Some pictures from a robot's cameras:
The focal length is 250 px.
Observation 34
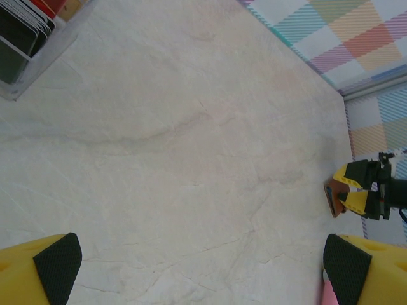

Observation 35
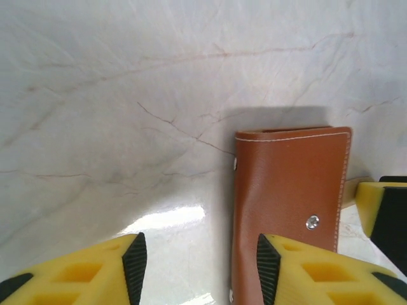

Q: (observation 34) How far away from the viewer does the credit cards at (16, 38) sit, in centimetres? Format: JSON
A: {"value_cm": 17.2}
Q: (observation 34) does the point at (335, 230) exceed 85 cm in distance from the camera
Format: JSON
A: {"value": false}
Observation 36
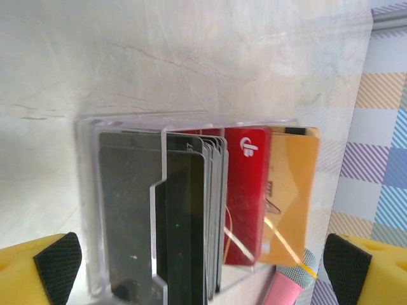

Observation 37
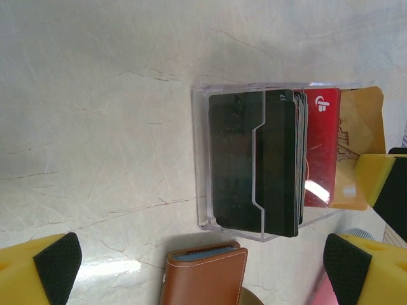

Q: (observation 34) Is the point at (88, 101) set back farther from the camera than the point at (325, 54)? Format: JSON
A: {"value": false}
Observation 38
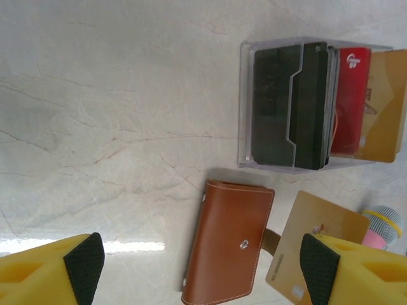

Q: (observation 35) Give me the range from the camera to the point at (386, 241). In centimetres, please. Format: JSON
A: {"value_cm": 14.9}
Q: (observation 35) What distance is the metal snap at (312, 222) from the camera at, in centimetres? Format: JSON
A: {"value_cm": 13.8}
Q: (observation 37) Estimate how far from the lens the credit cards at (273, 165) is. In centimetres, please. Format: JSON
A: {"value_cm": 15.7}
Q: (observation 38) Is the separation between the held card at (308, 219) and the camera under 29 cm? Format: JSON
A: {"value": true}
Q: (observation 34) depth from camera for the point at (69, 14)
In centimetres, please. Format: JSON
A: {"value_cm": 20.7}
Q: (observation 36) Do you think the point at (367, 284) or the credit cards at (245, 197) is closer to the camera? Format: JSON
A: {"value": "point at (367, 284)"}
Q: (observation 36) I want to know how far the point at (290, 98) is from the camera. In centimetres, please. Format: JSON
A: {"value_cm": 30.0}
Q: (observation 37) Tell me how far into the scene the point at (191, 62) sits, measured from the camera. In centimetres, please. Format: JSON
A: {"value_cm": 16.6}
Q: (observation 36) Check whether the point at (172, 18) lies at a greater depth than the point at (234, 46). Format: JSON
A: {"value": false}
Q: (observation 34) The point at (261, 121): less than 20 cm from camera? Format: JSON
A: {"value": false}
